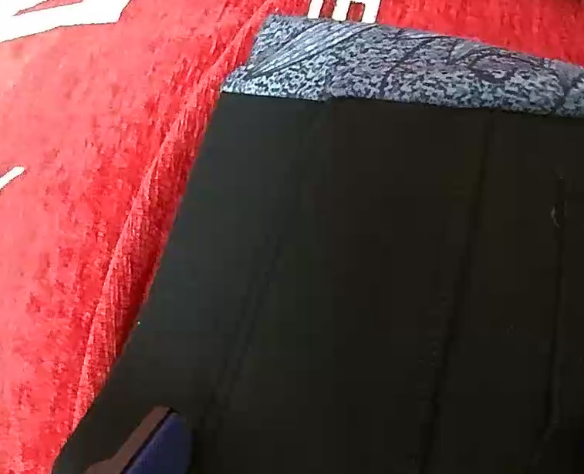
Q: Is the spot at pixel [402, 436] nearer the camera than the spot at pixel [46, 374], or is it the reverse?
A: the spot at pixel [402, 436]
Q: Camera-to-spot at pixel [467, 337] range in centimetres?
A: about 10.4 centimeters
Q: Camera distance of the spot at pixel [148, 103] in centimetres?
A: about 22.5 centimeters
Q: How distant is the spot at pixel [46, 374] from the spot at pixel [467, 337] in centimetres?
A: about 16.5 centimeters
